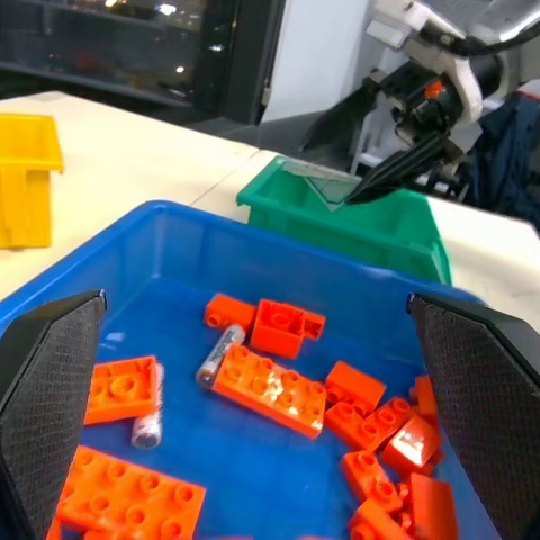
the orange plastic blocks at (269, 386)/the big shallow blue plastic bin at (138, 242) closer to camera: the orange plastic blocks
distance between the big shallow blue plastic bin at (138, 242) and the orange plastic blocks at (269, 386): 5.2 in
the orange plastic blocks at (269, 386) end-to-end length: 2.3 in
